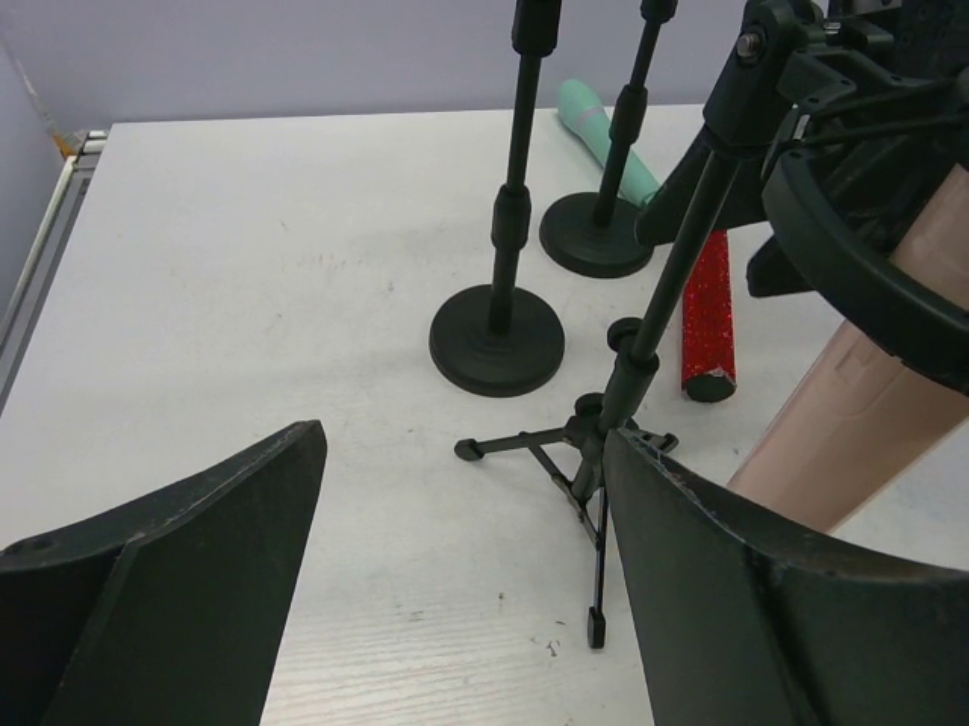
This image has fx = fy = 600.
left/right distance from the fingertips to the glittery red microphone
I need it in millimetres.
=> right by 183
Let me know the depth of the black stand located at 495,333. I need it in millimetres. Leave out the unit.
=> 471
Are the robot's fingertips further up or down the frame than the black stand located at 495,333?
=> down
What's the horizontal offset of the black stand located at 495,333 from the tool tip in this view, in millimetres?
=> right by 13
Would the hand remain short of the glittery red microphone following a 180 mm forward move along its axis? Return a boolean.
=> true
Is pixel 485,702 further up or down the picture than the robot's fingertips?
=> down
